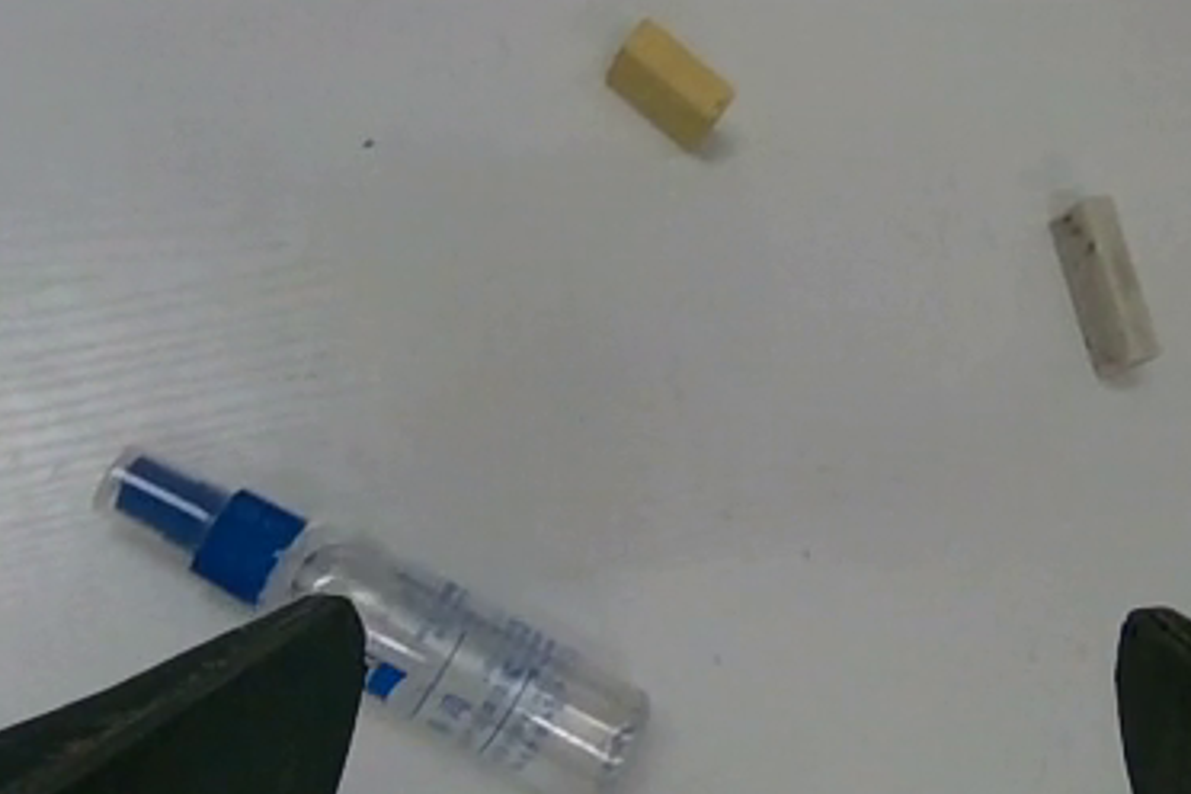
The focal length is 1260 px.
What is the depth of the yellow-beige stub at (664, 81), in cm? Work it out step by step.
Actual span ≈ 3.3 cm
Endpoints: (621, 44), (716, 125)
Span in pixels = √((716 - 621)² + (125 - 44)²) = 125 px
Distance from the camera = focal length × actual span / span in pixels = 1260 × 3.3 / 125 = 33.3 cm
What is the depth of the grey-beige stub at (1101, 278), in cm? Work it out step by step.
Actual span ≈ 5.6 cm
Endpoints: (1077, 201), (1130, 372)
Span in pixels = √((1130 - 1077)² + (372 - 201)²) = 179 px
Distance from the camera = focal length × actual span / span in pixels = 1260 × 5.6 / 179 = 39.4 cm
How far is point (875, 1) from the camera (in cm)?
39.6
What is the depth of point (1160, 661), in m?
0.13
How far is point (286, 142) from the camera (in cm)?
31.6
